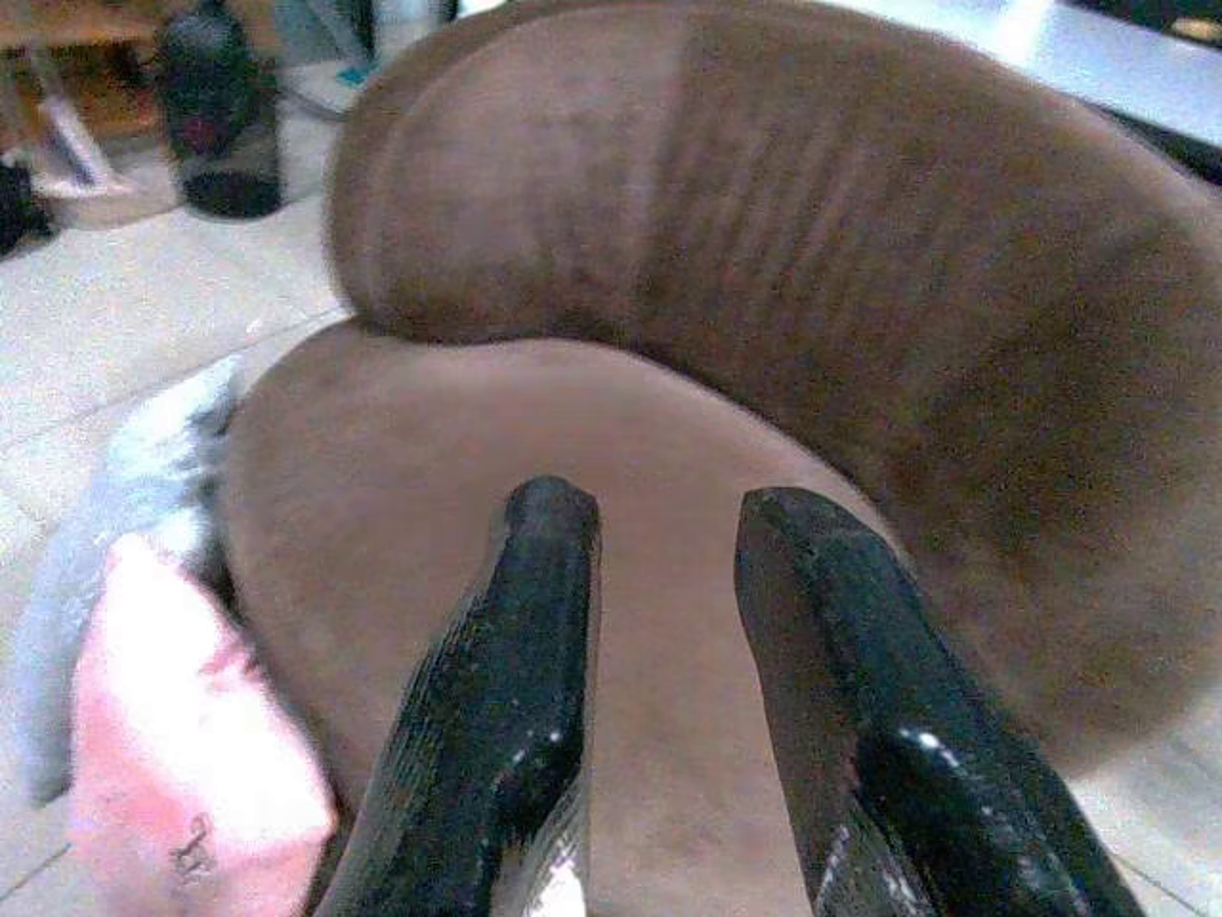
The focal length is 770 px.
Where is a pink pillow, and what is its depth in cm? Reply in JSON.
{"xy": [201, 816], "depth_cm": 47.2}
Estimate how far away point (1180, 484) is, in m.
0.49
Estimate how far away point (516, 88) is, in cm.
69.3
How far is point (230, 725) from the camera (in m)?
0.51
